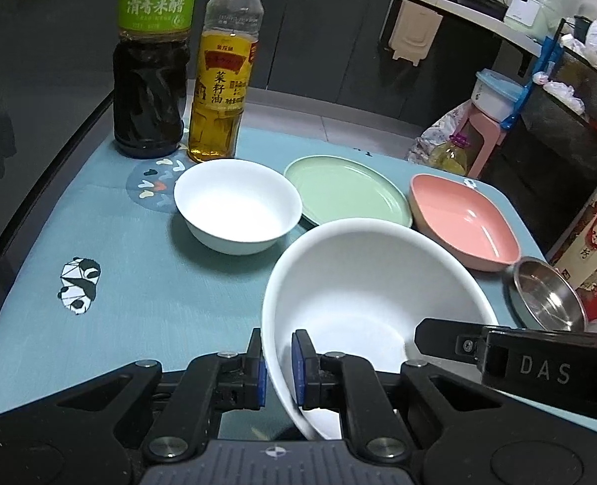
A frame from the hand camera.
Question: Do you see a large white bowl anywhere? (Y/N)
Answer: Y

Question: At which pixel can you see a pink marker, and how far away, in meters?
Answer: not visible

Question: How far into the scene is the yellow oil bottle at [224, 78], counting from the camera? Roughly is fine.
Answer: roughly 0.32 meters

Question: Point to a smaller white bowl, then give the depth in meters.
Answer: [237, 204], 0.33 meters

